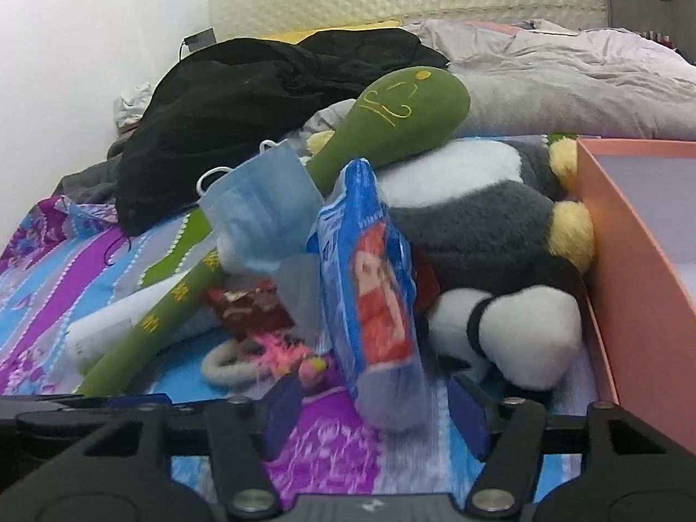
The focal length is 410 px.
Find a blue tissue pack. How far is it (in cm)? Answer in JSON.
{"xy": [374, 297], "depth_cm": 19.7}
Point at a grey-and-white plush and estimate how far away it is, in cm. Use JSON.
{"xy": [484, 220], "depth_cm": 25.1}
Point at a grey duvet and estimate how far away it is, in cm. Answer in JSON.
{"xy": [588, 83], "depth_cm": 48.5}
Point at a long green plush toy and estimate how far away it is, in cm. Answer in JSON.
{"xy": [401, 110], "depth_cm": 29.8}
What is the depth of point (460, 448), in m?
0.223
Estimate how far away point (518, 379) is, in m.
0.215
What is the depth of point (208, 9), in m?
1.537
